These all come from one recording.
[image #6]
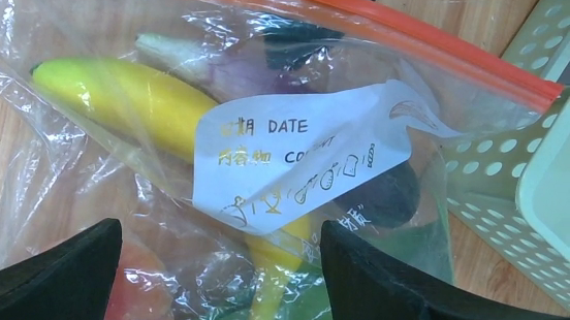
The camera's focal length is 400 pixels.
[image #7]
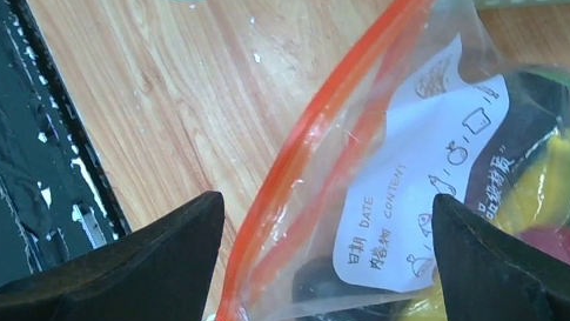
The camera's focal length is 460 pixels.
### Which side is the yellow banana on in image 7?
right

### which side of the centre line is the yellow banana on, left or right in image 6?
left

